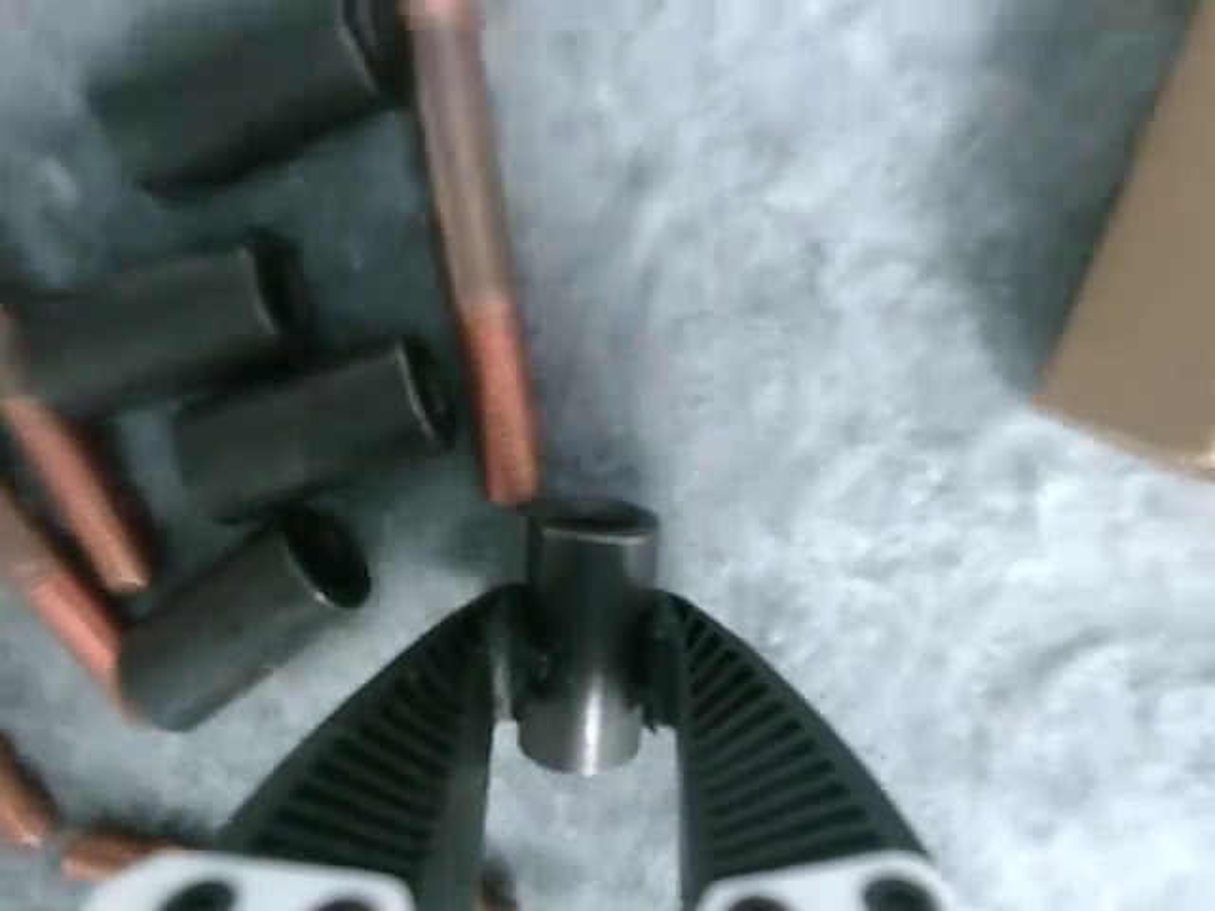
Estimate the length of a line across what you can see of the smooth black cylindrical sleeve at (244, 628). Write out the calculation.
True size ≈ 1.6 cm
Edge pixels: (204, 571), (273, 669)
Apparent size = √((273 − 204)² + (669 − 571)²) = 120 px
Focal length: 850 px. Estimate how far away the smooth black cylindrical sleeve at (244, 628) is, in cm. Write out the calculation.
Distance = focal length × true size ÷ apparent size = 850 × 1.6 ÷ 120 = 11.3 cm
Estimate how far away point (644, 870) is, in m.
0.136
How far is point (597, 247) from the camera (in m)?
0.117
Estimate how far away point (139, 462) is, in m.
0.127
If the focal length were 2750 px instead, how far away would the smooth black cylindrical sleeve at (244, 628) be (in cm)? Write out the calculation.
Distance = focal length × true size ÷ apparent size = 2750 × 1.6 ÷ 120 = 36.7 cm
